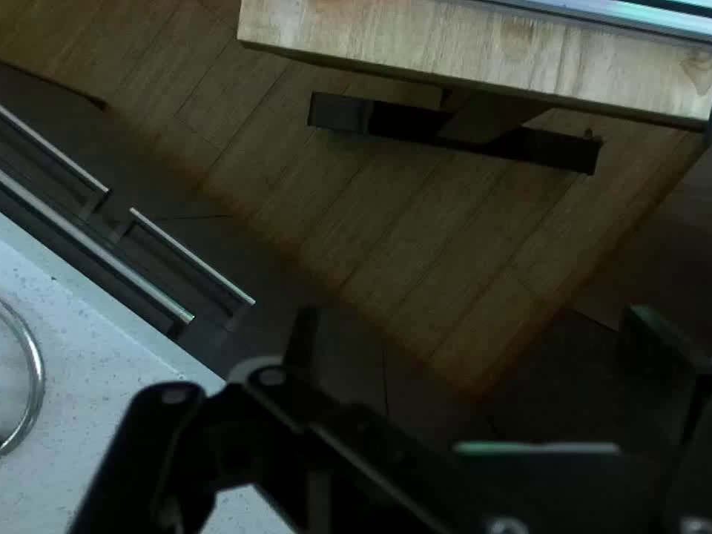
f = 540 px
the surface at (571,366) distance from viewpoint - 110.3 cm.
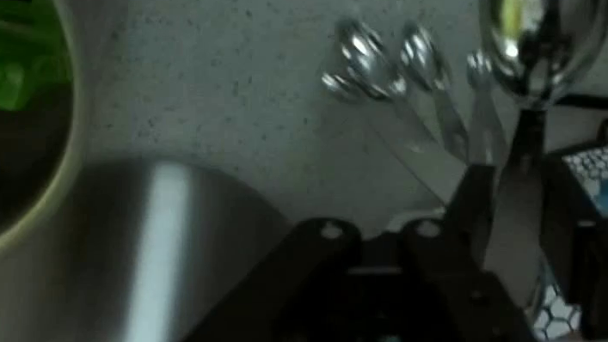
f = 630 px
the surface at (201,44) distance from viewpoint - 26.9 cm.
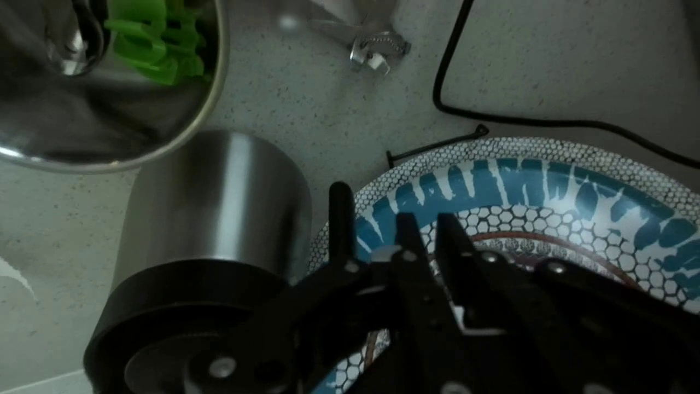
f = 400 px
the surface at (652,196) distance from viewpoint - 34.6 cm.
